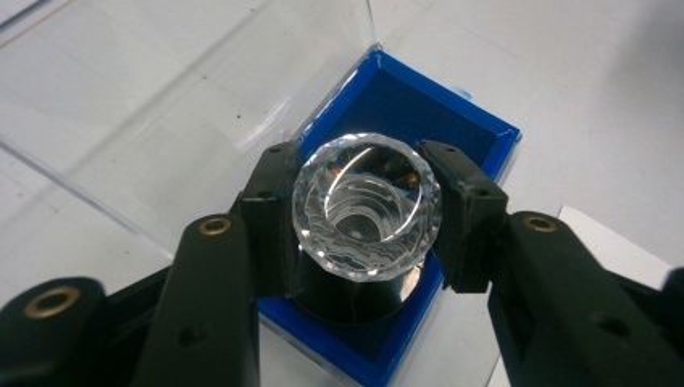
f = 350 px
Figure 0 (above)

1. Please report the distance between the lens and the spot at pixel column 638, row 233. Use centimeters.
16.9 cm.
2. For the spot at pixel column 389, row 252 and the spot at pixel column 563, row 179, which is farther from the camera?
The spot at pixel column 563, row 179.
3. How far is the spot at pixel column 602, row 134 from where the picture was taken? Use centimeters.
19.0 cm.
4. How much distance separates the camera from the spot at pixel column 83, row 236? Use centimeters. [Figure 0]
14.4 cm.
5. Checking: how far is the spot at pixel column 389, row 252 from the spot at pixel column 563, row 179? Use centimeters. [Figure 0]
13.5 cm.
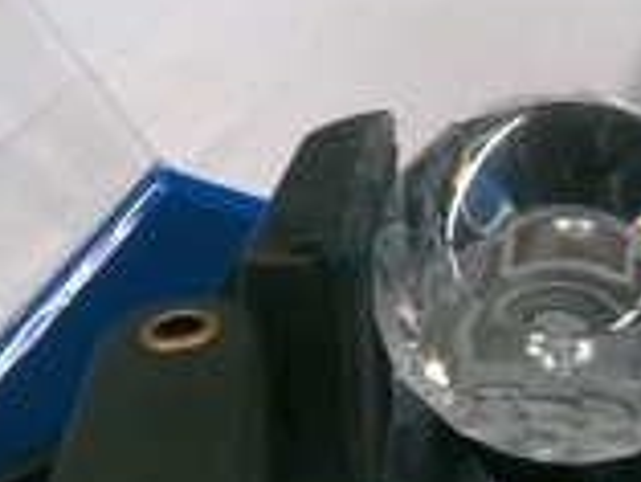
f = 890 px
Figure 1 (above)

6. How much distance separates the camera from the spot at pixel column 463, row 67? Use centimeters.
34.6 cm.
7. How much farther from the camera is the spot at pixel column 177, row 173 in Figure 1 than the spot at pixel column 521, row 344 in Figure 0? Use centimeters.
23.6 cm.
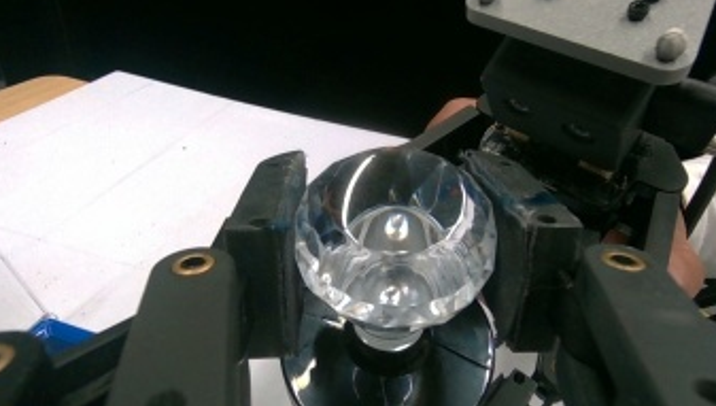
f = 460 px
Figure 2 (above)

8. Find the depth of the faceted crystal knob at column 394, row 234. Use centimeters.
9.2 cm.
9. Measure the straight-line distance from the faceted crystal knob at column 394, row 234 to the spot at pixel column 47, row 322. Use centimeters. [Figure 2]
22.2 cm.
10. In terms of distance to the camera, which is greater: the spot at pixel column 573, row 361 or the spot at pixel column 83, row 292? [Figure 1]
The spot at pixel column 83, row 292.
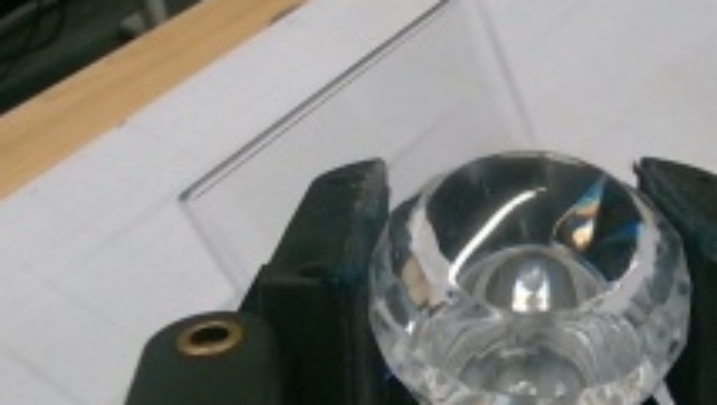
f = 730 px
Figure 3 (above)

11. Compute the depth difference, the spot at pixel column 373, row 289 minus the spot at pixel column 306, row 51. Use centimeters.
-34.3 cm.
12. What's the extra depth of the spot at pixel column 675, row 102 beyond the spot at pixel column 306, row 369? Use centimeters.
26.7 cm.
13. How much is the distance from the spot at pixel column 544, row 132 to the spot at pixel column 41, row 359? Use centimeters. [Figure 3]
23.7 cm.
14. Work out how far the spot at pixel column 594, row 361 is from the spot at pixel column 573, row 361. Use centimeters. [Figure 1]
0.2 cm.
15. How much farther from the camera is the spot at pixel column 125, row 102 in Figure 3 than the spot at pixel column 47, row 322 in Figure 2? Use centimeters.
22.2 cm.
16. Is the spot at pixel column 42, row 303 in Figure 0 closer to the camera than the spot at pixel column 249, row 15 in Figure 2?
Yes.
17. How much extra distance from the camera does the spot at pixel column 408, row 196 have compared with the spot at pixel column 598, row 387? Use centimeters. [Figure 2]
3.2 cm.
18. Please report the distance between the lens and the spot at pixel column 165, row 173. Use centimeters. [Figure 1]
30.4 cm.
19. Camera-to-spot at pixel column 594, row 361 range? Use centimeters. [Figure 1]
8.2 cm.
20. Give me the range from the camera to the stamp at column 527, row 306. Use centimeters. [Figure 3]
8.6 cm.
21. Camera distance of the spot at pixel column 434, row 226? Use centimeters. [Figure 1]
9.5 cm.
